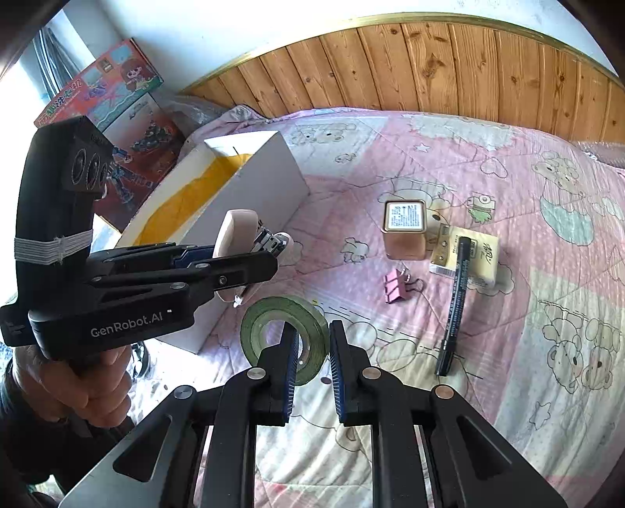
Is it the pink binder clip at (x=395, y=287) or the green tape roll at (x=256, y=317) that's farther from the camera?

The pink binder clip.

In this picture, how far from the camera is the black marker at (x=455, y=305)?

19.1 cm.

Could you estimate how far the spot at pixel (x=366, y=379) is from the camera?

7.3 cm.

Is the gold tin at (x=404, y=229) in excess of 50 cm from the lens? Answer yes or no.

No.

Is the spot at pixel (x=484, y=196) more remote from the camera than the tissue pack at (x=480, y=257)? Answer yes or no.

Yes.

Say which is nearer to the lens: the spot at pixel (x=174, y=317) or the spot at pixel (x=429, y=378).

The spot at pixel (x=174, y=317).

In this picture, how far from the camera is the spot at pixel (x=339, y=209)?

33.5 cm.

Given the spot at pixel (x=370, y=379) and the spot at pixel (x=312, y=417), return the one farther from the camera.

The spot at pixel (x=312, y=417).

